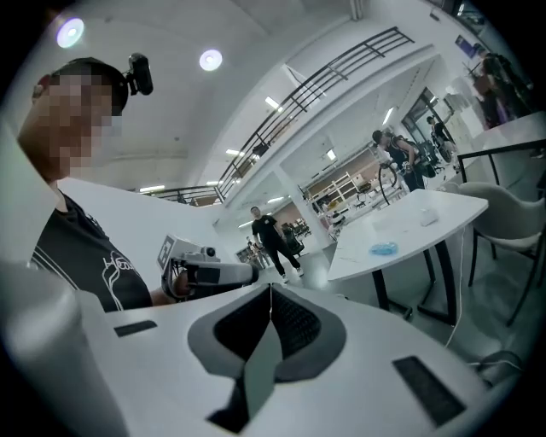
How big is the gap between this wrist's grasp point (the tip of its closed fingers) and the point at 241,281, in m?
0.053

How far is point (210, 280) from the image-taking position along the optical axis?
146 mm

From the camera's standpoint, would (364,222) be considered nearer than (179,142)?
Yes

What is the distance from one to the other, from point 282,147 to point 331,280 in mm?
3098

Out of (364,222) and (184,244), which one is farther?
(364,222)

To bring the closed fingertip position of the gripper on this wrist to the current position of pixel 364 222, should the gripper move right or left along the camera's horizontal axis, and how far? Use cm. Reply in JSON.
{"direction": "right", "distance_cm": 68.9}

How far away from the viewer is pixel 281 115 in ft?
9.302

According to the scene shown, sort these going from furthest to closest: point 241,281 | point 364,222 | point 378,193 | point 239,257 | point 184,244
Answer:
1. point 239,257
2. point 378,193
3. point 364,222
4. point 184,244
5. point 241,281

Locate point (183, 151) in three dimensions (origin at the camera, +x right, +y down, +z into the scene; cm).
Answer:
(-340.3, -270.6, 404.3)

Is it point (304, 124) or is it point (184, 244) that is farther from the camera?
point (304, 124)

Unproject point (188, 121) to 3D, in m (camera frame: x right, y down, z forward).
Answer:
(-2.694, -3.210, 3.081)

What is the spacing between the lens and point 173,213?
5.602 feet

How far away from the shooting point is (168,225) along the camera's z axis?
1.556 m

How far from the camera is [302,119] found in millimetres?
2347

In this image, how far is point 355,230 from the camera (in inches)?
31.83

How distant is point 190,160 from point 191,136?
115.4 centimetres

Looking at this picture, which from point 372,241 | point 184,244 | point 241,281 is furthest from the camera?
point 372,241

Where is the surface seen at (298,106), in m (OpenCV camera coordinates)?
(0.627, -2.784, 2.467)

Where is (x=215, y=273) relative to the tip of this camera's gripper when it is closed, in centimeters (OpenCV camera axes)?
(-6.4, 1.2, 4.1)

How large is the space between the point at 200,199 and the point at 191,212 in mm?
2593

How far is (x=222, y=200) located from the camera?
454.0 cm

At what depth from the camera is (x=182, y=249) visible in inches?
7.29

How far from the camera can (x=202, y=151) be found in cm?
447.0

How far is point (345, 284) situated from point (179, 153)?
622.2 cm

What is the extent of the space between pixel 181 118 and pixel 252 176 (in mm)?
3057

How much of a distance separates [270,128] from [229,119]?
1746mm

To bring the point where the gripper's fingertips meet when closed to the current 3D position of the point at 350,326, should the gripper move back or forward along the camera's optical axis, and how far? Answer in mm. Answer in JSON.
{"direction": "back", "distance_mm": 63}
